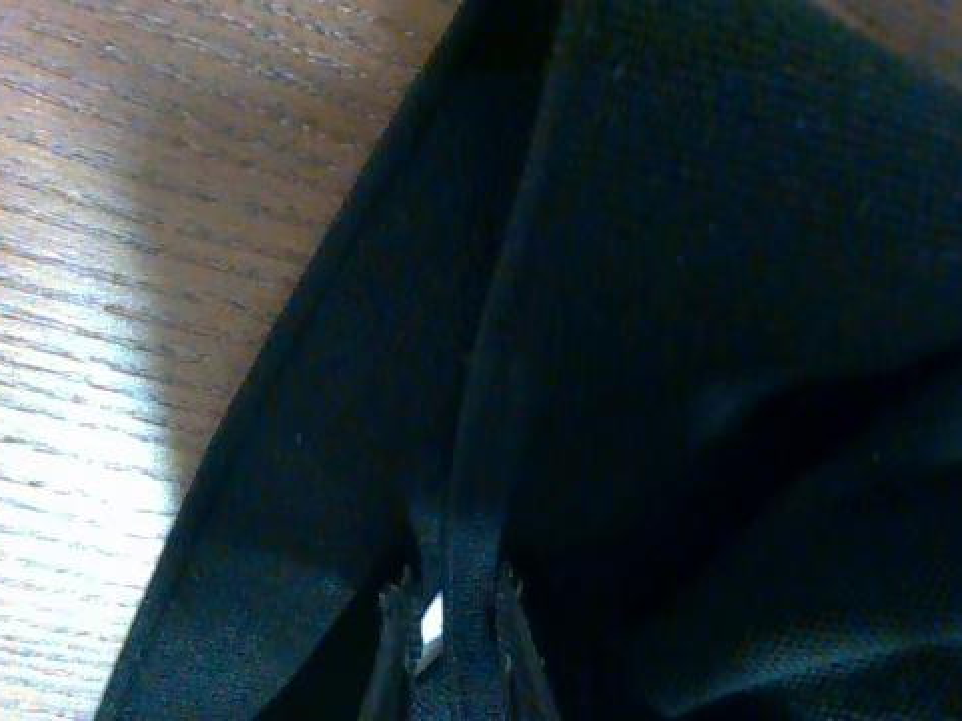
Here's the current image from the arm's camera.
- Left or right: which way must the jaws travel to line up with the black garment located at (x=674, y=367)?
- For the black garment, it's right.
